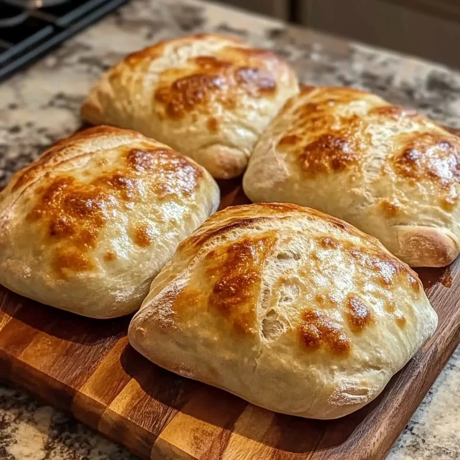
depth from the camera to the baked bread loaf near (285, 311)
42.9 cm.

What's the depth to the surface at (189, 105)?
54.8 cm.

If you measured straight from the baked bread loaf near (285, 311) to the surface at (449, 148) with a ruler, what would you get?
14.4 cm.

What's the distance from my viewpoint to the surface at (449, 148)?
50.9 cm.

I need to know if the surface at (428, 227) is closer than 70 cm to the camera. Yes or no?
Yes.

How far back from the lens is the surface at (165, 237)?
48.1 cm.

